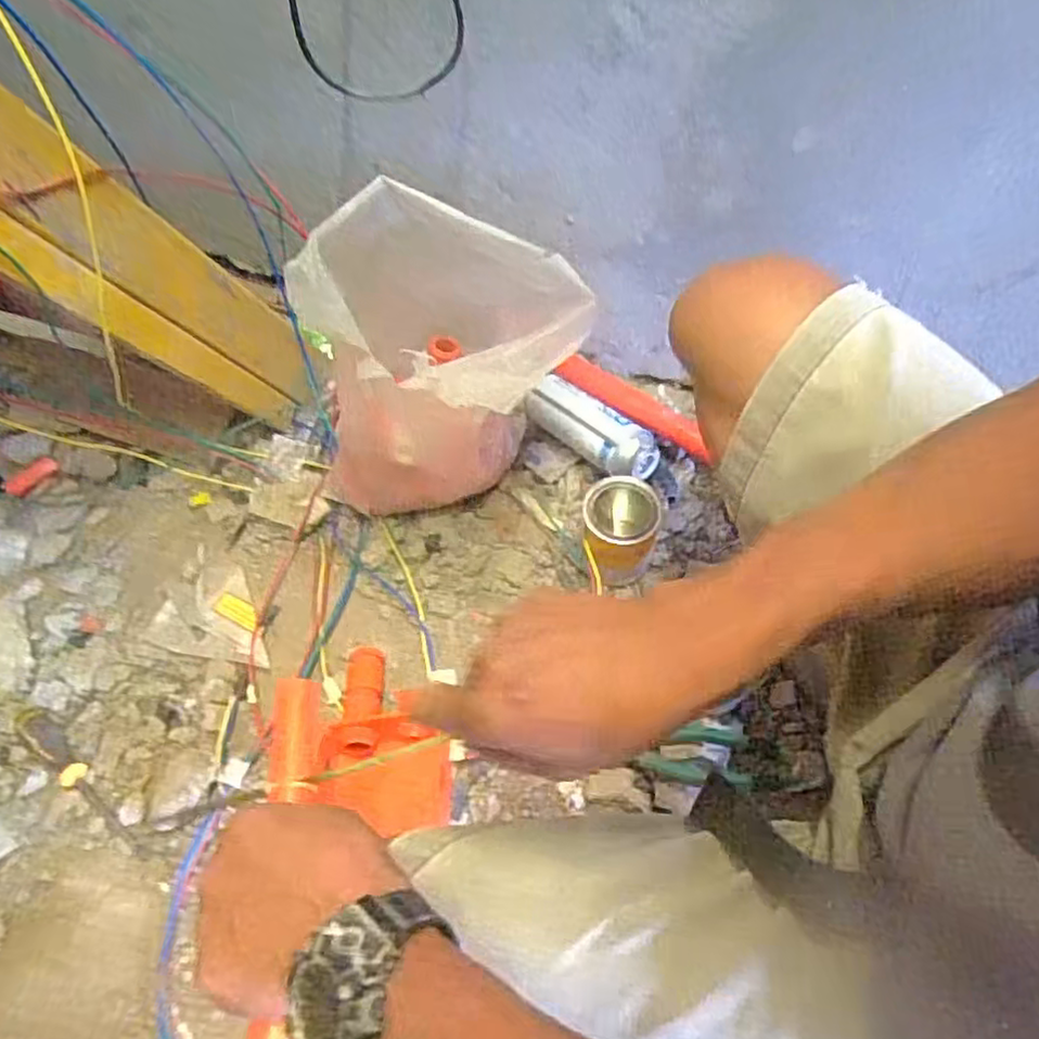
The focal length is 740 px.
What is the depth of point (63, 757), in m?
0.748
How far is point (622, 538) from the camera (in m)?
0.782
